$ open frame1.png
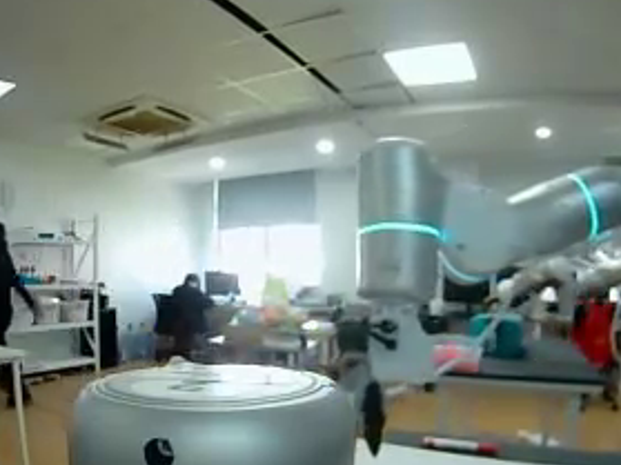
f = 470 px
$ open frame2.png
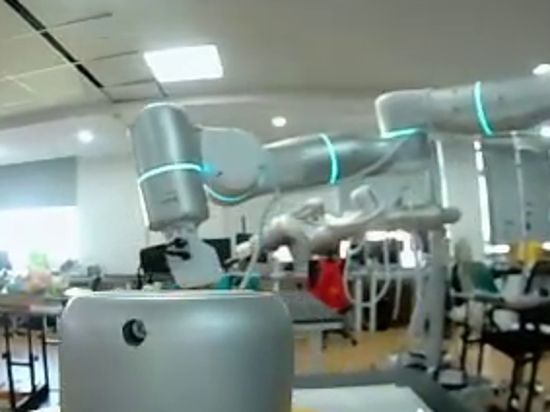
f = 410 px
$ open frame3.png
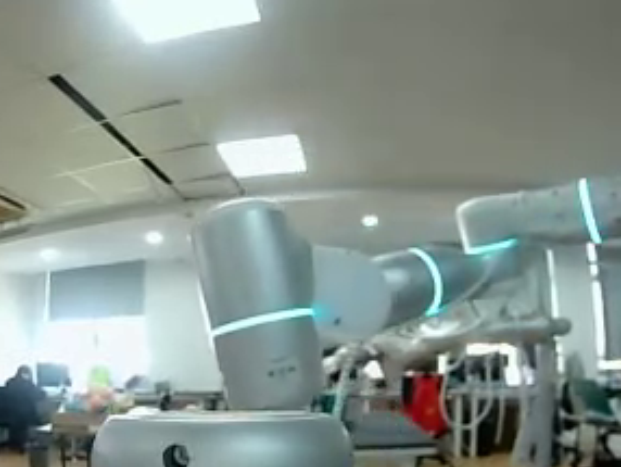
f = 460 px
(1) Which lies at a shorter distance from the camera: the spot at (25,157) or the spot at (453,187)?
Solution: spot at (25,157)
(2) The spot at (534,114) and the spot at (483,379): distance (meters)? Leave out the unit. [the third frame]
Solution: 3.03
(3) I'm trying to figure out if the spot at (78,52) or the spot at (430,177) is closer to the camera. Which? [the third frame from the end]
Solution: spot at (430,177)
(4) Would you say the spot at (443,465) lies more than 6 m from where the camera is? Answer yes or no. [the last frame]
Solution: no
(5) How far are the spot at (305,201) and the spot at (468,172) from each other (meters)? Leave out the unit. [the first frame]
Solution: 1.88
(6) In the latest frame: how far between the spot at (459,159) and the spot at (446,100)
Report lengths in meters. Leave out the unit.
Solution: 0.91
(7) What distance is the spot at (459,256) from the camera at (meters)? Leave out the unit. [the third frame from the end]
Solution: 0.57
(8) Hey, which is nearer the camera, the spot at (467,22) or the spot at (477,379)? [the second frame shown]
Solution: spot at (477,379)
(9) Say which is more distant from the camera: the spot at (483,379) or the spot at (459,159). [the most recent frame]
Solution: spot at (483,379)
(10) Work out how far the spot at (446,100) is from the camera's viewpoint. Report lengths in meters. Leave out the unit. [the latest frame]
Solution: 2.87
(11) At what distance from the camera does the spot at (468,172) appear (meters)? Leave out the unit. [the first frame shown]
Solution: 4.98
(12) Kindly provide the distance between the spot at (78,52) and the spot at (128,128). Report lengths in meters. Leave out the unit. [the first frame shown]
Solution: 1.70
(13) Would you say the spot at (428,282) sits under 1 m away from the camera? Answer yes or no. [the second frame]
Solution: no
